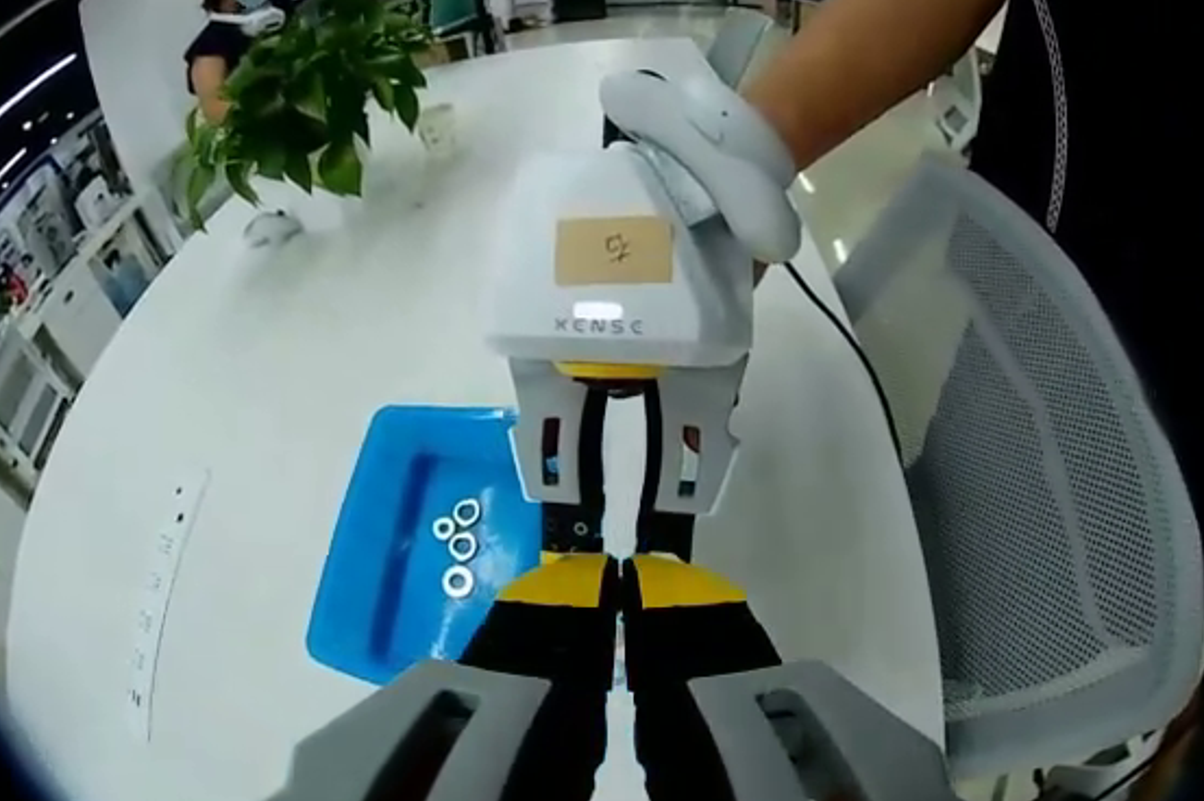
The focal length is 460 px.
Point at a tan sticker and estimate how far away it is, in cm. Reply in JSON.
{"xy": [623, 249], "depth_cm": 10.0}
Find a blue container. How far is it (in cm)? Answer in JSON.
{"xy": [386, 617], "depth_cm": 21.7}
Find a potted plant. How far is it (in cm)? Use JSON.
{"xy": [342, 51], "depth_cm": 38.5}
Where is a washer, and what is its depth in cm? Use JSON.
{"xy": [460, 584], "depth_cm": 23.5}
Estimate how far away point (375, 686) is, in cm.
18.9
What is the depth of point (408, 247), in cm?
49.4
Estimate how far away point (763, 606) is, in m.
0.218
